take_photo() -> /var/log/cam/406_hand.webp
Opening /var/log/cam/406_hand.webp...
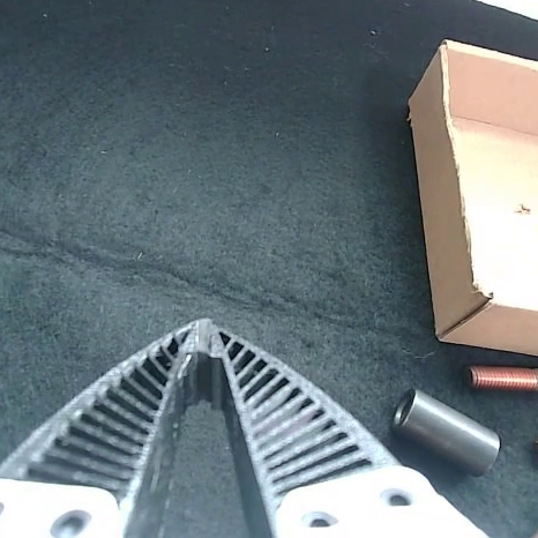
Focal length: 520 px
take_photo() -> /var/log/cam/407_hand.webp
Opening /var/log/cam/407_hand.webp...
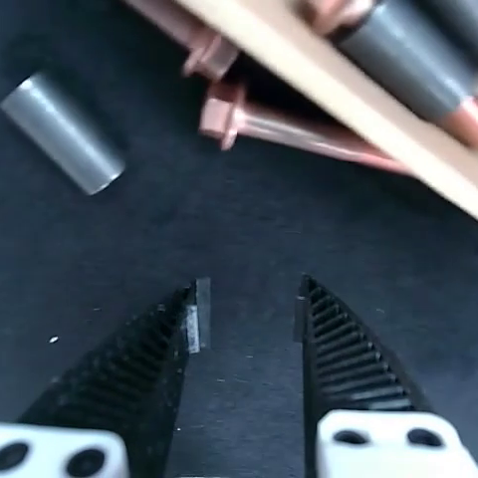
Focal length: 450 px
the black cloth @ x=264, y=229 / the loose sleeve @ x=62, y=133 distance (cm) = 6.9
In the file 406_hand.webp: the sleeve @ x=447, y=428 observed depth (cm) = 16.6
